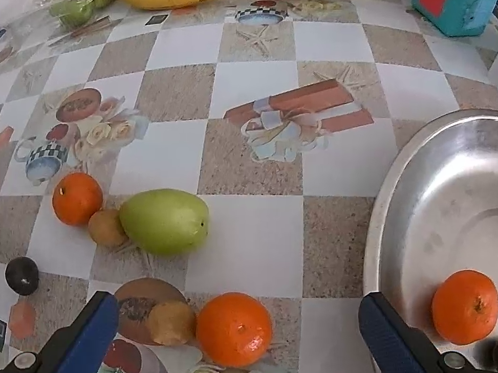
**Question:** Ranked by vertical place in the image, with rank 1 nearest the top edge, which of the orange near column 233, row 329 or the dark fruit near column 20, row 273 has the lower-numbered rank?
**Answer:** The dark fruit.

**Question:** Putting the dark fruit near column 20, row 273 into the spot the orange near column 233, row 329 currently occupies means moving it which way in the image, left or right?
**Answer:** Right.

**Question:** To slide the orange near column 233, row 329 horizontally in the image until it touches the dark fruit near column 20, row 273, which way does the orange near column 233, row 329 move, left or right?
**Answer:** Left.

